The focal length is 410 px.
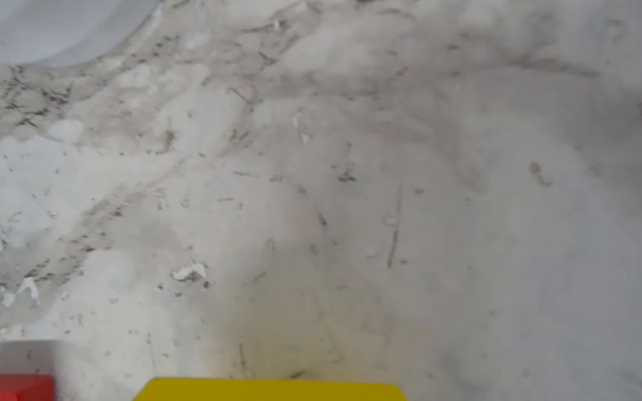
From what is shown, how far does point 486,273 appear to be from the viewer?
0.369 ft

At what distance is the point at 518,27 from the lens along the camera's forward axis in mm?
117

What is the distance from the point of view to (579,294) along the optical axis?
4.36 inches

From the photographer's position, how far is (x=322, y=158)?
0.391 ft

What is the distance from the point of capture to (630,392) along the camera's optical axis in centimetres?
10.8

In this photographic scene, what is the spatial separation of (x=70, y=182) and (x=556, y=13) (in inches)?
5.77

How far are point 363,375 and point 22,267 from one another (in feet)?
0.389

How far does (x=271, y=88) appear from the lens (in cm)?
12.3

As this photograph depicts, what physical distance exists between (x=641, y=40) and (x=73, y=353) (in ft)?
0.584

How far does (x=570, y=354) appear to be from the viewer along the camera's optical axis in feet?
0.360

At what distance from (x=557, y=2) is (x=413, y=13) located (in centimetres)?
3.4

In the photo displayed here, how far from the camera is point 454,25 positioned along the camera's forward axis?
0.391ft

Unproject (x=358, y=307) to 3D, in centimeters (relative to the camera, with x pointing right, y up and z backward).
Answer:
(1.0, -2.8, -11.4)

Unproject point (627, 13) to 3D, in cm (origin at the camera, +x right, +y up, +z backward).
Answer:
(7.2, 4.1, -11.5)

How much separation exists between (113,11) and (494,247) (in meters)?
0.120

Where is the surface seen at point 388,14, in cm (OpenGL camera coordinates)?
(1.7, 4.7, -12.1)

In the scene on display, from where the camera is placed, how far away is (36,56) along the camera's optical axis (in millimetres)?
110

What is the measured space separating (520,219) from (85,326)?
0.132 m
